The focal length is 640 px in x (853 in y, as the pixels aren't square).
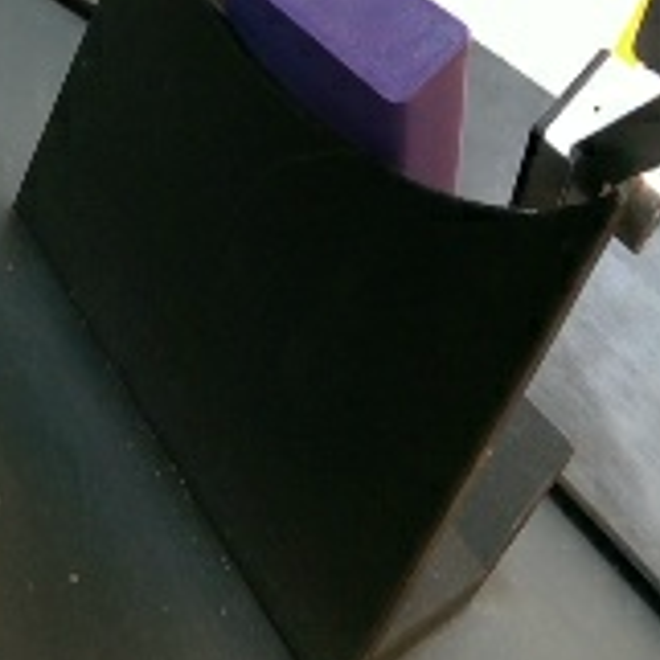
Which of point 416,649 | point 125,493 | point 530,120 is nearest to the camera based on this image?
point 125,493

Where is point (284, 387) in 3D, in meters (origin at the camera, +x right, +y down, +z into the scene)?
(-0.008, 0.008, 0.116)

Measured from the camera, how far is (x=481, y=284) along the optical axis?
9.9cm

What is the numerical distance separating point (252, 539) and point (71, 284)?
6.5 cm

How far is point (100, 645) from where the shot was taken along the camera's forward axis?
0.284 feet

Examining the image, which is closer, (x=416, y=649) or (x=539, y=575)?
(x=416, y=649)

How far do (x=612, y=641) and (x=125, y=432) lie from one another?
177 millimetres

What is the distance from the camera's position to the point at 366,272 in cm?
10.9

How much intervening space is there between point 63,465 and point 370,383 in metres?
0.052

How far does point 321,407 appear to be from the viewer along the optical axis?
11.2cm

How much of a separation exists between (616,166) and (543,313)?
0.068 feet

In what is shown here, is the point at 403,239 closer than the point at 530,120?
Yes

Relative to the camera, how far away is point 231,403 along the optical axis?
0.122 metres

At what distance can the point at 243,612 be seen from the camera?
11.0cm

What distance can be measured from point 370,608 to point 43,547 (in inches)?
1.98

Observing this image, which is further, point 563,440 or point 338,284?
point 563,440

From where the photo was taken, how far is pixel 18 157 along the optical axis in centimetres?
18.2

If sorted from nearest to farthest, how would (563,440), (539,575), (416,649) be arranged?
(416,649), (563,440), (539,575)

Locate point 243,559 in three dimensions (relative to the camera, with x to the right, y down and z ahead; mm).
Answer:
(-16, 31, 118)

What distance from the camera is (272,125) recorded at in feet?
0.393

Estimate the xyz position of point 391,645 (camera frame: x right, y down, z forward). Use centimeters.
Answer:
(1.1, 4.3, 12.0)

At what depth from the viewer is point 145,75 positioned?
138 mm

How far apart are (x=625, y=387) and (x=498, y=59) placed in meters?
0.220
